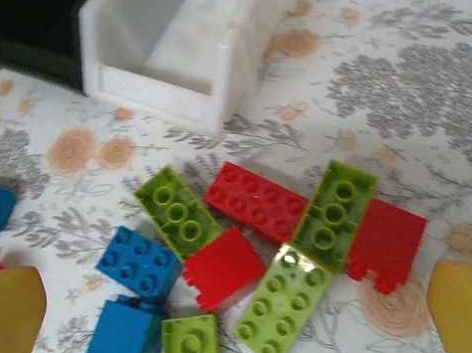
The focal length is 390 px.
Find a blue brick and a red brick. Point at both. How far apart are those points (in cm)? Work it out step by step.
Blue brick: at (138, 262), depth ≈ 24.4 cm
Red brick: at (259, 200), depth ≈ 24.9 cm
Difference across the image ≈ 8.5 cm
Depth difference = 24.9 - 24.4 = 0.5 cm
Distance = sqrt(difference across the image^2 + depth difference^2) = sqrt(8.5^2 + 0.5^2) = 8.5 cm
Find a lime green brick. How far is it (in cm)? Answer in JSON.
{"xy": [281, 304], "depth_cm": 21.4}
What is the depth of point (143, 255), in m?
0.242
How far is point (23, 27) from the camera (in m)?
0.359
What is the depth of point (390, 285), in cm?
20.6
